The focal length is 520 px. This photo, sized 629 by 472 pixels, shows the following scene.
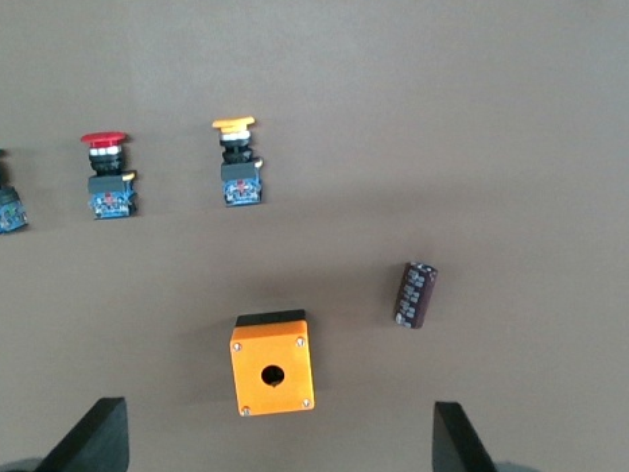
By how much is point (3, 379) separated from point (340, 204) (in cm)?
39.6

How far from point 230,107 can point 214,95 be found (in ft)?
0.060

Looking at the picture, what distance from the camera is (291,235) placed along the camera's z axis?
0.520 meters

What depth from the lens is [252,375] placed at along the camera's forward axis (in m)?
0.489

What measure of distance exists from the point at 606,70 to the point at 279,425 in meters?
0.492

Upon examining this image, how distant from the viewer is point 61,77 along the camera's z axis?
0.475 metres

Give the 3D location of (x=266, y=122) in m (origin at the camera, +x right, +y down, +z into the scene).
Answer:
(-0.046, -0.108, 0.492)

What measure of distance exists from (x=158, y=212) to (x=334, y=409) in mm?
281

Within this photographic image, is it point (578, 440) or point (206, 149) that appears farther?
point (578, 440)

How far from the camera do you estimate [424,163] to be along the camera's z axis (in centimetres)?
50.8

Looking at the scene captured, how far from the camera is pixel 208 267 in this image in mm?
525

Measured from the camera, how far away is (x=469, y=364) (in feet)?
1.849

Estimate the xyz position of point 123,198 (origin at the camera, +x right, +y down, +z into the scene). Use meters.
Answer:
(-0.176, -0.034, 0.479)

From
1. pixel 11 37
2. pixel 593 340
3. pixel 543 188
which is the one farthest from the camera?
pixel 593 340

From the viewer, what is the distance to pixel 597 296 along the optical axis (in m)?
0.549

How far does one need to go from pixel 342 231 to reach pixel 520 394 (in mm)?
274

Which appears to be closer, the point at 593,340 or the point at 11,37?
the point at 11,37

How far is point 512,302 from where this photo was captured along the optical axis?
0.548 m

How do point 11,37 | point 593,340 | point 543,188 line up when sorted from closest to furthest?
point 11,37 → point 543,188 → point 593,340

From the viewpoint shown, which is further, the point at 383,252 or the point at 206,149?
the point at 383,252

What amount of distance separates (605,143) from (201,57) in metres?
0.401

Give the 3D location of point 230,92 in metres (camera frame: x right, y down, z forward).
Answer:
(-0.078, -0.134, 0.484)

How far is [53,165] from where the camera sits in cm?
49.5
